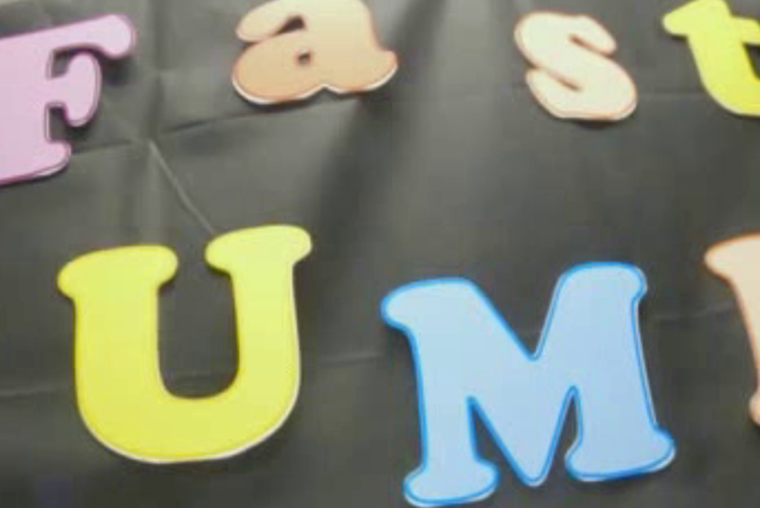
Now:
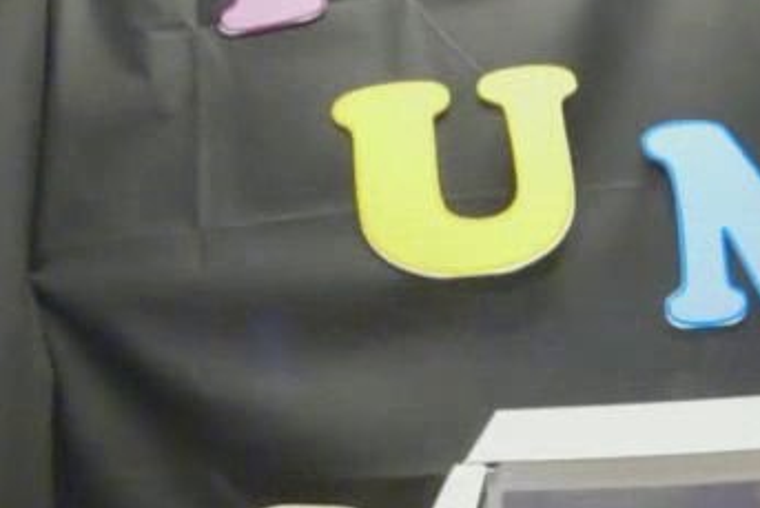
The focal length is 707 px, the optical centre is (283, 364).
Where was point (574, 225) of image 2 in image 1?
[300, 403]
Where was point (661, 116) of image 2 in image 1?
[407, 275]
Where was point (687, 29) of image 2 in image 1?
[446, 174]
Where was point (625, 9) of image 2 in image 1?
[380, 155]
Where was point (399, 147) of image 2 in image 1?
[122, 320]
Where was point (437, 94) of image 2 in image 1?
[165, 260]
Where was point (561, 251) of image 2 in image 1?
[287, 432]
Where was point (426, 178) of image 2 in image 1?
[147, 354]
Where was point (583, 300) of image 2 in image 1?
[316, 480]
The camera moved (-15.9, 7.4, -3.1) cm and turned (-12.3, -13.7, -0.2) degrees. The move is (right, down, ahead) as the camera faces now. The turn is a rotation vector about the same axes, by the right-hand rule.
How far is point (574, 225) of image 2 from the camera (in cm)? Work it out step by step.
Same point in image 1: (300, 403)
Lens distortion: too large to triangulate
Estimated depth: about 88.7 cm
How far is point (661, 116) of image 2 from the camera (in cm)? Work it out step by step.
Same point in image 1: (407, 275)
Lens distortion: too large to triangulate
Estimated depth: about 84.2 cm
